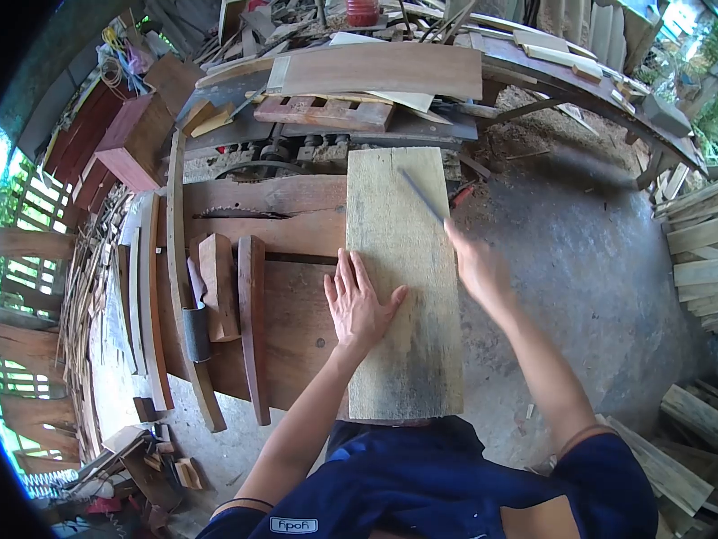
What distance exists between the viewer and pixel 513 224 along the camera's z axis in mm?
1304

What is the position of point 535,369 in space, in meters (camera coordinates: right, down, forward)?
(0.233, 0.135, 0.296)

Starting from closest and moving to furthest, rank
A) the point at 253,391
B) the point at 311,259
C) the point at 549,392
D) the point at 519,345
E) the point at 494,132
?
1. the point at 549,392
2. the point at 519,345
3. the point at 253,391
4. the point at 311,259
5. the point at 494,132

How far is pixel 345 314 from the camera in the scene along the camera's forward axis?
0.435 m

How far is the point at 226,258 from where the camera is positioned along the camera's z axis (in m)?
0.510

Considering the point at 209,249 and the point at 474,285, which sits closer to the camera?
the point at 474,285

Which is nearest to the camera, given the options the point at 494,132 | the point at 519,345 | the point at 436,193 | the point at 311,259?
the point at 519,345

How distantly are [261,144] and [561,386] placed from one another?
0.869 metres

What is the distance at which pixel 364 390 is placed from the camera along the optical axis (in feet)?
1.406

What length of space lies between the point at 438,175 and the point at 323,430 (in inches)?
18.90

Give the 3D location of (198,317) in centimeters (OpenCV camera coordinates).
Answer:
(-29.2, 8.4, 43.4)

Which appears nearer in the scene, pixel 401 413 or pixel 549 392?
pixel 549 392

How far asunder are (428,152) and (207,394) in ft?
2.164

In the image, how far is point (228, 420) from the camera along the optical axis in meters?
1.268

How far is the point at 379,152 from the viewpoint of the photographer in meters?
0.531

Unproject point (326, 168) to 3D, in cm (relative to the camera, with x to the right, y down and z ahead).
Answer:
(-9.2, -26.8, 70.3)

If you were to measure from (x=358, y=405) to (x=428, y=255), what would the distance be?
28.3cm

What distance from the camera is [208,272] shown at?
0.479 metres

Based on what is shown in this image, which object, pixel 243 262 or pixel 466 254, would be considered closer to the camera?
pixel 466 254

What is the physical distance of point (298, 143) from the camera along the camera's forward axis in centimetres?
72.0

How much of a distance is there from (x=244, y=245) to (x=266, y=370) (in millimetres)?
236

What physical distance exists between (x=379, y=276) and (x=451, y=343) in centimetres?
16.5

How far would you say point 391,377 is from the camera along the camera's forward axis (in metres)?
0.426
